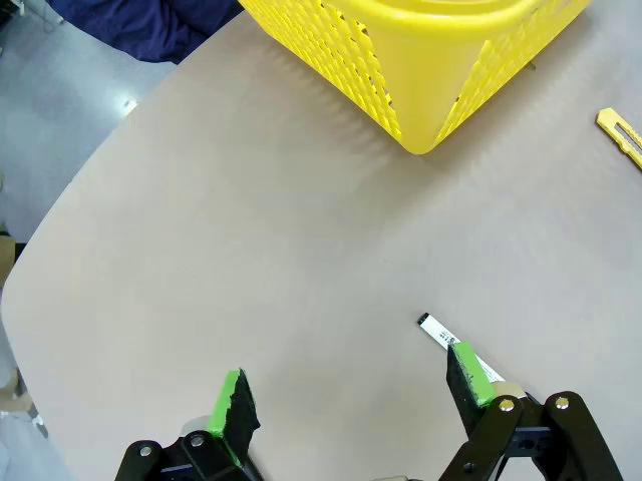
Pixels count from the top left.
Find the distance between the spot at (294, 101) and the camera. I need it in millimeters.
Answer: 276 millimetres
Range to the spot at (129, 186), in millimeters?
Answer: 297 millimetres
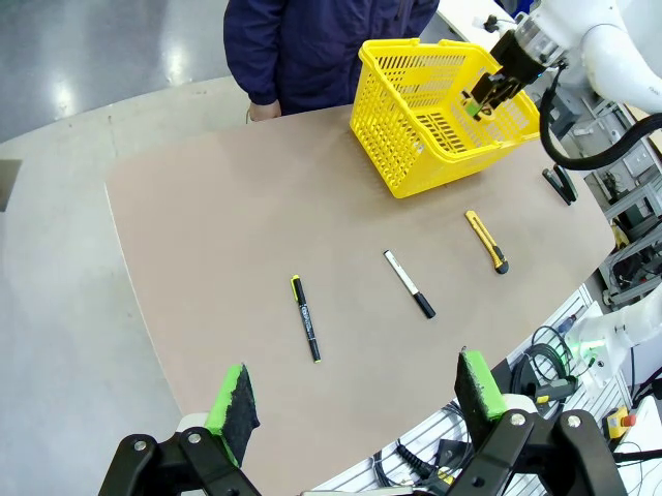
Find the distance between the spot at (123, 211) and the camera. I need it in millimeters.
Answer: 527 millimetres
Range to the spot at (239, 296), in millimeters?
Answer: 534 millimetres
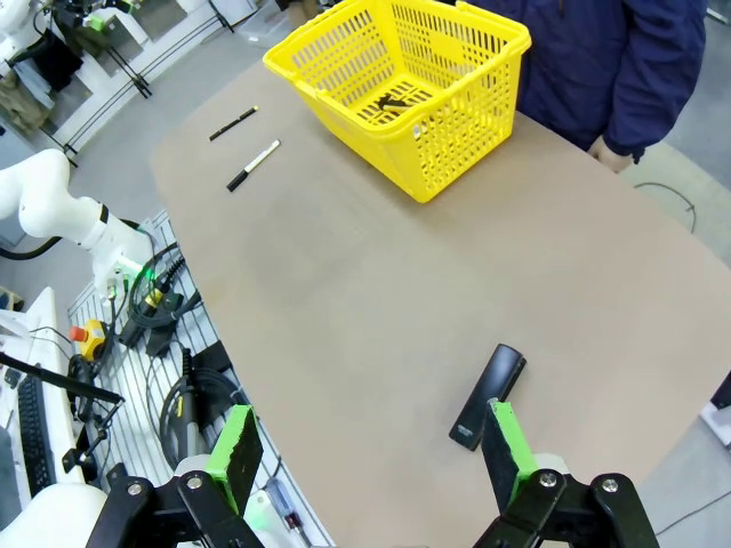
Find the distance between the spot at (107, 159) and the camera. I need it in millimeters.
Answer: 3150 millimetres
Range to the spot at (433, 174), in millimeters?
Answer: 525 millimetres
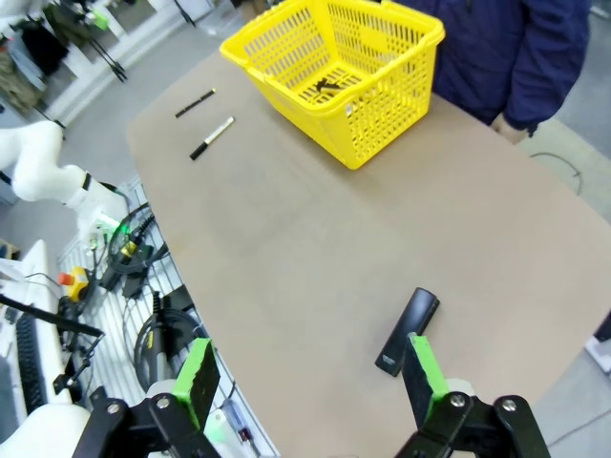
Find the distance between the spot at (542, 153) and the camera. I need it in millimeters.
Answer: 1410 millimetres
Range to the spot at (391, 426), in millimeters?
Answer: 394 millimetres
